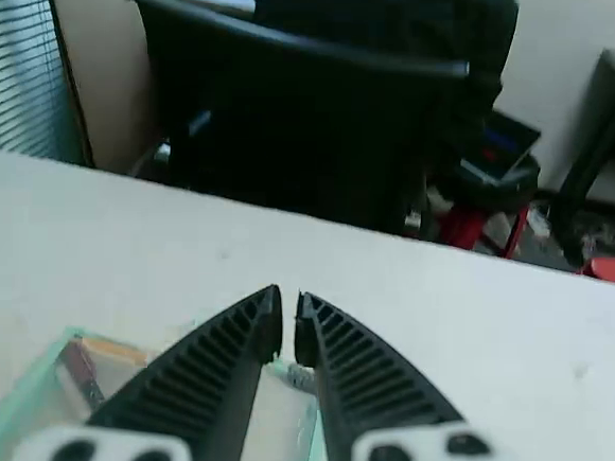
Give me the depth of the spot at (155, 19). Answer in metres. 0.627m
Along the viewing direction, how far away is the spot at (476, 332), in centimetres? 45.4cm
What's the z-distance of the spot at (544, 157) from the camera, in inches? 85.1in
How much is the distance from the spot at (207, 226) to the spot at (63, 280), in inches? 5.9in
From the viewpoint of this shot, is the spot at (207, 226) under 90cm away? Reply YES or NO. YES
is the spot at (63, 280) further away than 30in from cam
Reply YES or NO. NO
